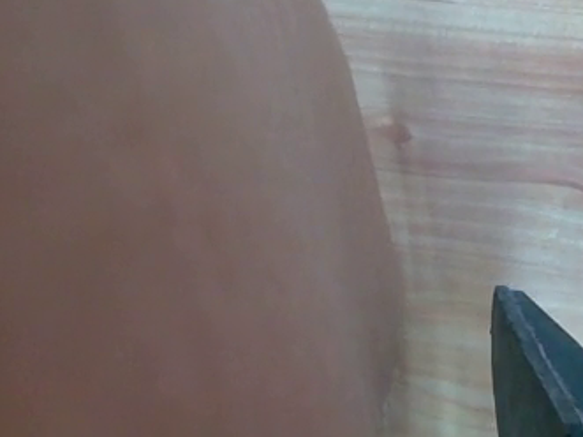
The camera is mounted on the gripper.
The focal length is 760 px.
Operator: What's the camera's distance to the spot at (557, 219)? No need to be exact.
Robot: 0.18 m
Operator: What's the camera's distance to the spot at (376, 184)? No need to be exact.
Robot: 0.19 m
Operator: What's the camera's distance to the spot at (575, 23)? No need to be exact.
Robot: 0.19 m
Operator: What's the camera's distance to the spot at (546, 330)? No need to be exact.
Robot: 0.11 m
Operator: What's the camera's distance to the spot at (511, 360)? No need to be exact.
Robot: 0.13 m
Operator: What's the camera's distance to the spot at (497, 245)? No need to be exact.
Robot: 0.18 m
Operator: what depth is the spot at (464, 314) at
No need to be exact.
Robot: 0.18 m
